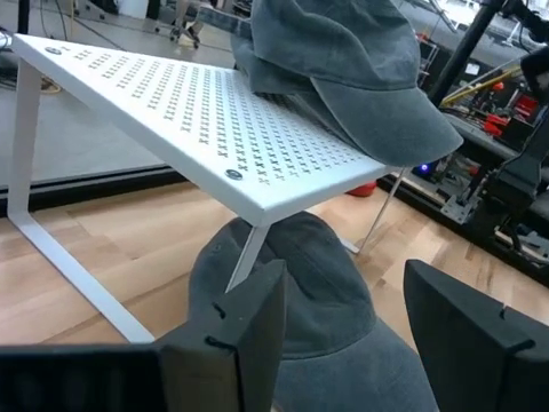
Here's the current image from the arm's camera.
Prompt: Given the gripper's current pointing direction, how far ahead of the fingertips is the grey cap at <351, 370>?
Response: roughly 4.2 inches

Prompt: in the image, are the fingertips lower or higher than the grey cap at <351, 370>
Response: higher

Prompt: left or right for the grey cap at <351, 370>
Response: right

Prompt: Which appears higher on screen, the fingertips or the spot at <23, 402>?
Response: the fingertips

